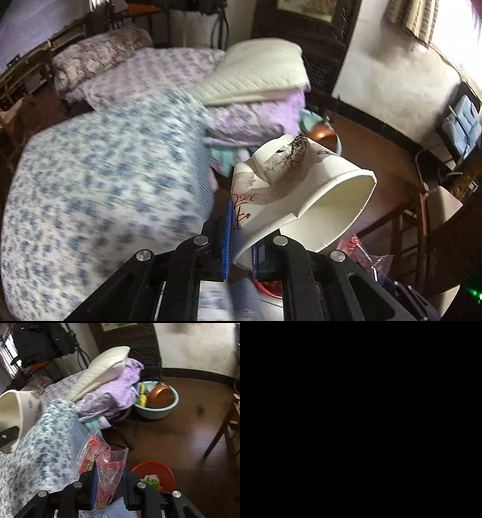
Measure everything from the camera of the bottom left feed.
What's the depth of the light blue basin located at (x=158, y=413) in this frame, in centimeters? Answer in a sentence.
The light blue basin located at (x=158, y=413) lies at roughly 77.4cm from the camera.
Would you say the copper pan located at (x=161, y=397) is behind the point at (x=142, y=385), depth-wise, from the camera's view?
No
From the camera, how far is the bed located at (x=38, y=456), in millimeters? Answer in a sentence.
Seen from the camera, the bed located at (x=38, y=456) lies at a depth of 224mm.
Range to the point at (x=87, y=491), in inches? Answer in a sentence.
From where the picture was taken, the point at (x=87, y=491) is about 2.7in away.
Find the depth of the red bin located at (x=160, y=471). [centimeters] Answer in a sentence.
The depth of the red bin located at (x=160, y=471) is 48.8cm.
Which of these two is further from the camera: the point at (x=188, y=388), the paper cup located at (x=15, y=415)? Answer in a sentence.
Between the point at (x=188, y=388) and the paper cup located at (x=15, y=415), the more distant from the lens is the point at (x=188, y=388).
